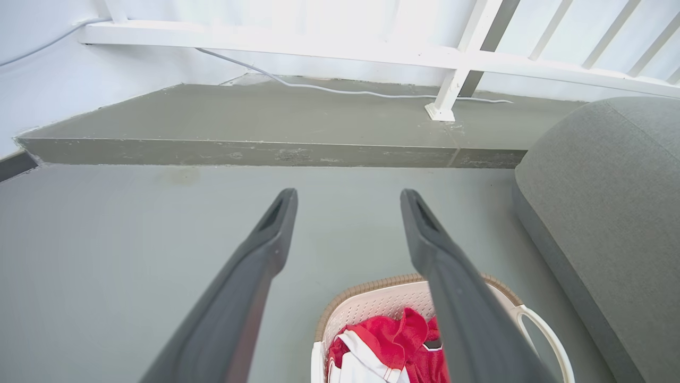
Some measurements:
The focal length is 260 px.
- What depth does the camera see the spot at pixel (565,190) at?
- 17.6 inches.
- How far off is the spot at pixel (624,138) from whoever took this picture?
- 14.7 inches.
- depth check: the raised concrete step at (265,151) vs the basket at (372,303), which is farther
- The raised concrete step.
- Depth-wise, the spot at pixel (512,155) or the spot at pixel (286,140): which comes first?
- The spot at pixel (286,140).
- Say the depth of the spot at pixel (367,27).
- 30.9 inches.
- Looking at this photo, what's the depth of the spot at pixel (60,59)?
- 19.3 inches.
